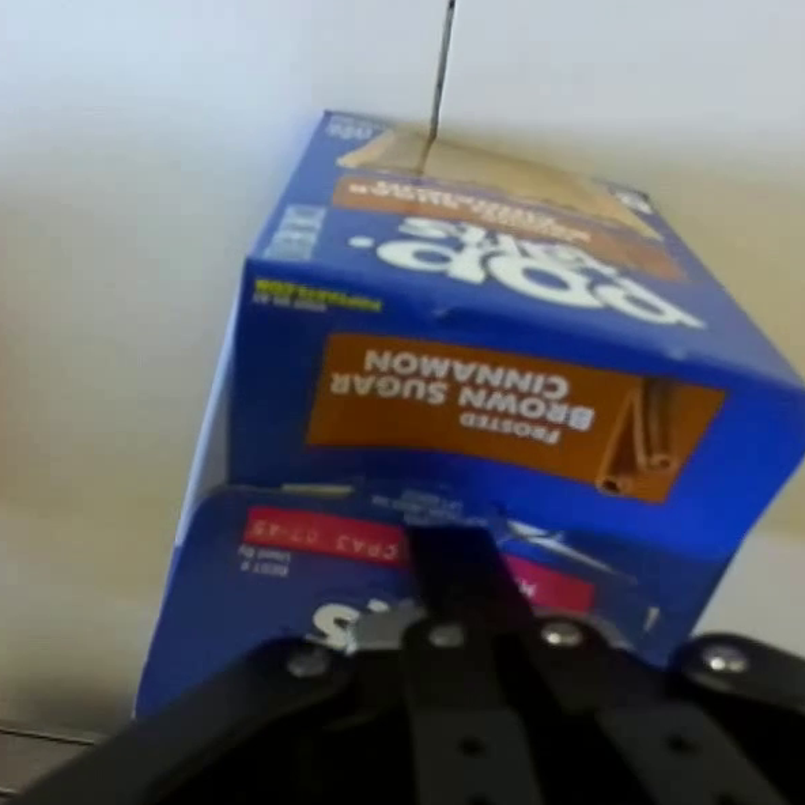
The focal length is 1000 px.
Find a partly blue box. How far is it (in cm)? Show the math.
Pixel: (494, 351)
Edges: (216, 389), (751, 524)
Span in the image = √((751 − 216)² + (524 − 389)²) = 552 px
Actual span ≈ 8.6 cm
Distance = focal length × actual span / span in the image = 1000 × 8.6 / 552 = 15.6 cm
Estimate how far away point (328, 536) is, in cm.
16.6
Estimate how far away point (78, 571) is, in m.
0.351
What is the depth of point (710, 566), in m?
0.160
